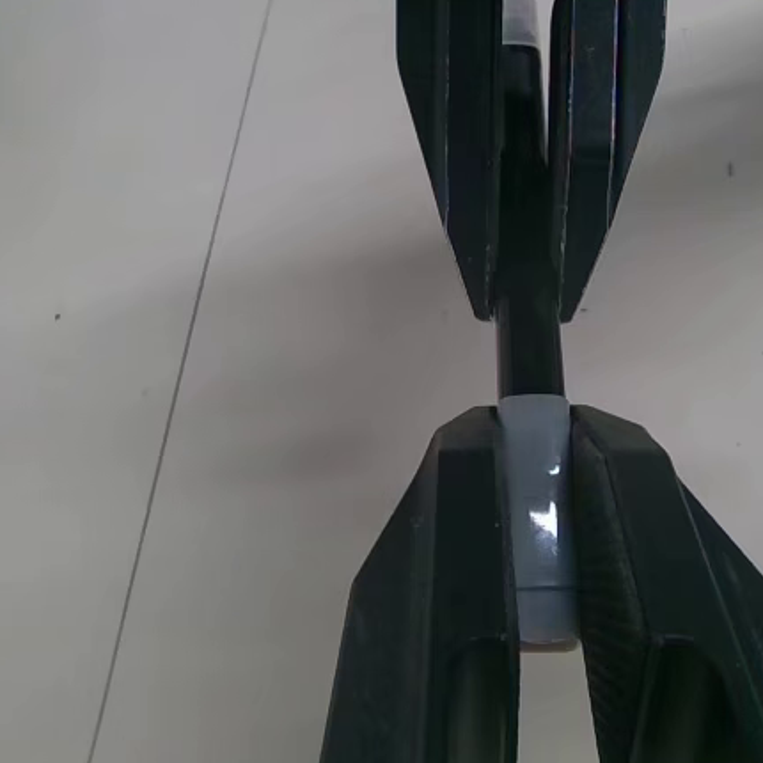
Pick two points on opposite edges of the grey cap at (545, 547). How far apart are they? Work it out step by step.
True size: about 3.2 cm
Edges: (532, 394), (555, 648)
Size in the image = sqrt((555 - 532)^2 + (648 - 394)^2) = 255 px
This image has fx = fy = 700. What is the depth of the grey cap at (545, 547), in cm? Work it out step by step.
Depth = focal length * true size / size in the image = 700 * 3.2 / 255 = 8.8 cm
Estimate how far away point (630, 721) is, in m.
0.064
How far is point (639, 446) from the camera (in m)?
0.081
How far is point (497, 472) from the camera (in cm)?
7.7
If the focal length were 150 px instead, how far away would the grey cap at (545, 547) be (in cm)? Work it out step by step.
Depth = focal length * true size / size in the image = 150 * 3.2 / 255 = 1.9 cm
